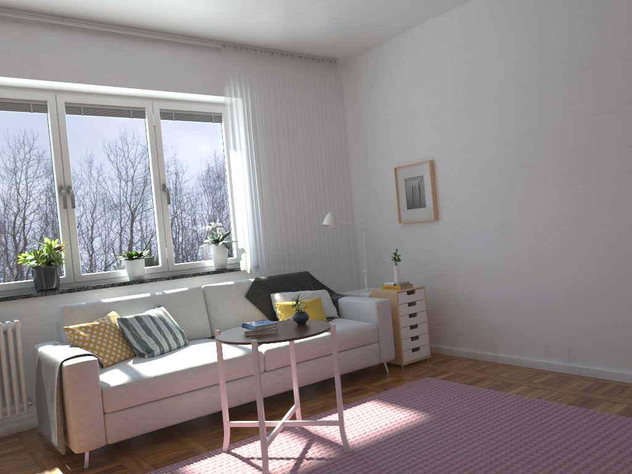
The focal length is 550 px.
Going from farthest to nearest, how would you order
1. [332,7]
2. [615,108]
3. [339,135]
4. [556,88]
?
[339,135] → [332,7] → [556,88] → [615,108]

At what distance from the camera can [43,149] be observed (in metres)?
4.16

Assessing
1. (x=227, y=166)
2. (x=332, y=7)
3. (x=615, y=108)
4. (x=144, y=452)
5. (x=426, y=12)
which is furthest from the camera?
(x=227, y=166)

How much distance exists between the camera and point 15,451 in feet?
11.1

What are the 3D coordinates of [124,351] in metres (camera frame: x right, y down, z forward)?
(-1.24, 0.68, 3.55)

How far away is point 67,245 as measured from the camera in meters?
4.20

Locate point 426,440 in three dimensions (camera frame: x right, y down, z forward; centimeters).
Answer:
(59, 104, 295)

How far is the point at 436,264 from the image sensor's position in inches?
191

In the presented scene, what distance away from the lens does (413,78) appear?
4890mm

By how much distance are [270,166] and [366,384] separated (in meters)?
2.12

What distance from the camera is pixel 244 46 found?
4854 millimetres

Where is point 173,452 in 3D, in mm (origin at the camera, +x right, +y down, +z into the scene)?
(-817, 1176, 3131)

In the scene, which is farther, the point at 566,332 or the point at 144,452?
the point at 566,332

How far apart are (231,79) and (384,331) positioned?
2.51m

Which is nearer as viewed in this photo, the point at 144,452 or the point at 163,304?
the point at 144,452

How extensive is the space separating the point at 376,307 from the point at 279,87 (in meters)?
2.25

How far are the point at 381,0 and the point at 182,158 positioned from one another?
211 cm

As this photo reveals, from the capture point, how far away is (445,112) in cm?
464

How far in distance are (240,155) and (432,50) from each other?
1.89 meters

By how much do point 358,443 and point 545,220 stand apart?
2181 mm

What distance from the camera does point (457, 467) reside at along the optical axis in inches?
102

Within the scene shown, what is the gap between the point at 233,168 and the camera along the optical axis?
4786mm
